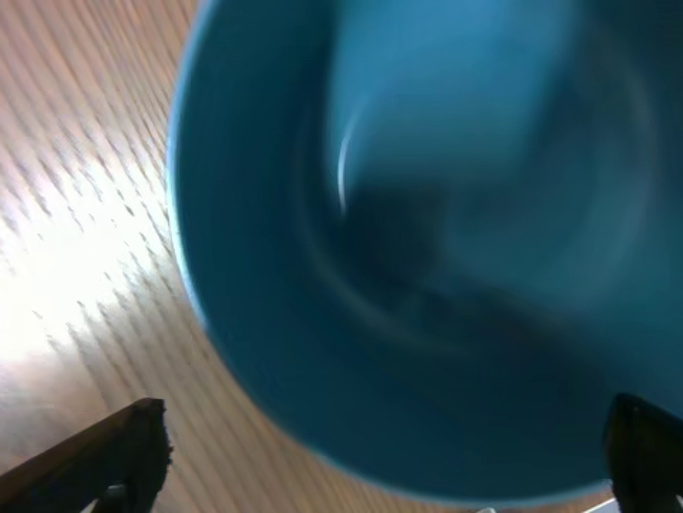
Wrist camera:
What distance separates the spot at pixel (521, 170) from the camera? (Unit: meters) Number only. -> 0.163
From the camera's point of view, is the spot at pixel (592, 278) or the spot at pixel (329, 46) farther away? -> spot at pixel (592, 278)
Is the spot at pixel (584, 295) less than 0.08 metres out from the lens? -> no
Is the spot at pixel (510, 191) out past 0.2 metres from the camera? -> no
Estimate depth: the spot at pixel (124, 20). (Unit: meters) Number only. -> 0.152
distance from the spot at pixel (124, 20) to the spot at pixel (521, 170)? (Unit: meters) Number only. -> 0.142
